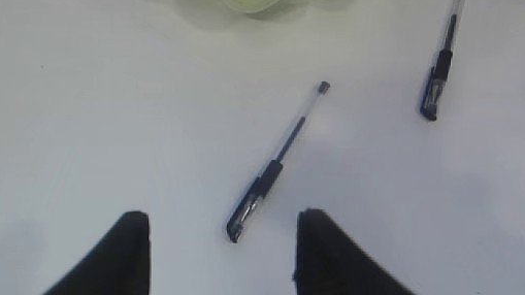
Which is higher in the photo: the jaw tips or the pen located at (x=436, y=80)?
The pen located at (x=436, y=80)
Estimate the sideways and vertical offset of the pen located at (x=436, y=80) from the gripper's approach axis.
Right by 17.5 centimeters, then down by 5.1 centimeters
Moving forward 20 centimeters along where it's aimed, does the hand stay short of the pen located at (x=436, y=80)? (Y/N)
Y
